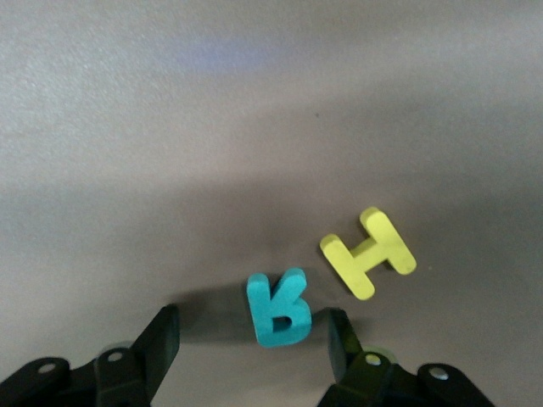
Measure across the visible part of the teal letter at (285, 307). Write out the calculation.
Real size ≈ 2.5 cm
Edge pixels: (251, 312), (307, 304)
Size in the image = √((307 - 251)² + (312 - 304)²) = 57 px
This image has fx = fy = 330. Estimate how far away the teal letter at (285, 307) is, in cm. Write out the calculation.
Distance = focal length × real size / size in the image = 330 × 2.5 / 57 = 14.5 cm
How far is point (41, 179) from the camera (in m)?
0.13
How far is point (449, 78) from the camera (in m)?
0.12
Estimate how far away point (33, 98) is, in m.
0.12
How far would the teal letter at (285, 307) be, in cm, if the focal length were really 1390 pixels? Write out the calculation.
Distance = focal length × real size / size in the image = 1390 × 2.5 / 57 = 61.0 cm
